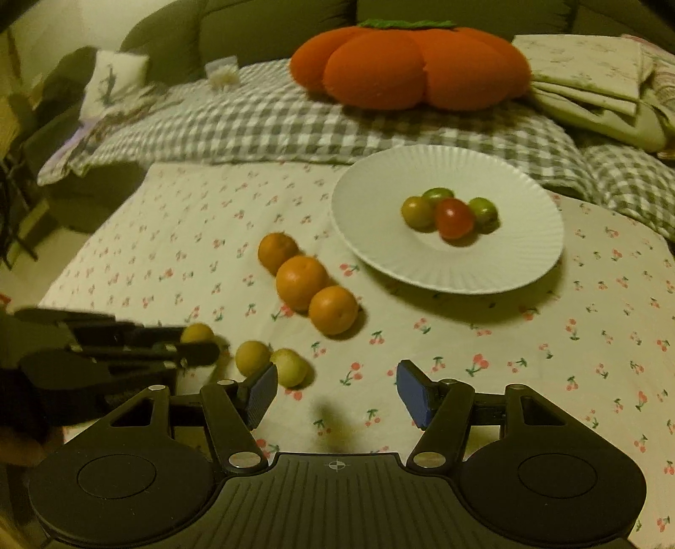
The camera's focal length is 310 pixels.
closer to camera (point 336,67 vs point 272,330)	point 272,330
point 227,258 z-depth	301 millimeters
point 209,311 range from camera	260 millimeters
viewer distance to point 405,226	288 millimeters
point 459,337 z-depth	215 millimeters
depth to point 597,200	273 millimeters
